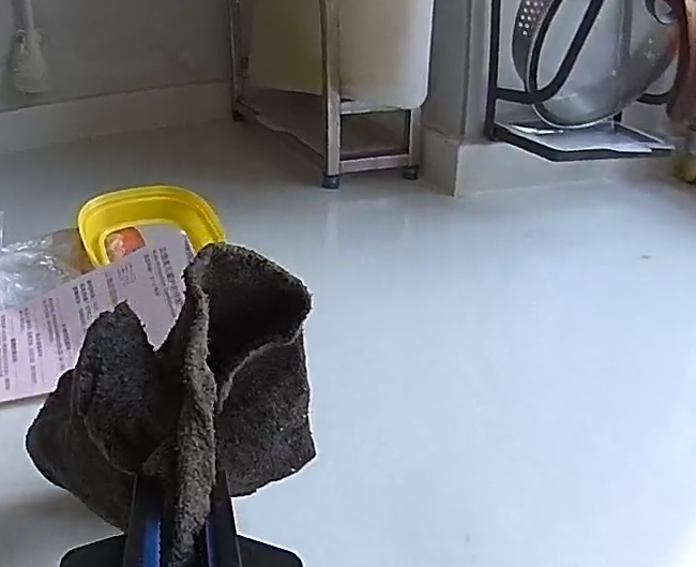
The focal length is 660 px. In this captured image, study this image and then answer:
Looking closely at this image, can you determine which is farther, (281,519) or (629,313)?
(629,313)

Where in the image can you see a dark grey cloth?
(194,373)

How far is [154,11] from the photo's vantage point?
581 millimetres

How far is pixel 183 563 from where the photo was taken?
0.090 meters

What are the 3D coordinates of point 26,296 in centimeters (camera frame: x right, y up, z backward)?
(-15.2, -0.5, -28.7)

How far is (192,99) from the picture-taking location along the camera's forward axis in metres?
0.635

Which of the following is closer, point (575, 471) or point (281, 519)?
point (281, 519)

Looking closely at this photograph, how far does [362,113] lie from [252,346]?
0.381 meters

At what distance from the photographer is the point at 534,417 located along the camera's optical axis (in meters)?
0.273

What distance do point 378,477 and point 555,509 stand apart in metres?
0.069

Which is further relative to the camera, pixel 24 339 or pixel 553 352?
pixel 553 352

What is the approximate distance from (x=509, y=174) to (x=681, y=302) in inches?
7.12

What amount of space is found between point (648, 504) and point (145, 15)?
0.576 meters

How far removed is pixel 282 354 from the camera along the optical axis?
5.29 inches

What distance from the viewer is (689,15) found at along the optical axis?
0.366 metres

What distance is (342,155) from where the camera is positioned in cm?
48.8

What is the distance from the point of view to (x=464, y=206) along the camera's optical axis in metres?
0.475

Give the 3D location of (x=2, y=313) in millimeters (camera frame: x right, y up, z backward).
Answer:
(-159, -12, -276)
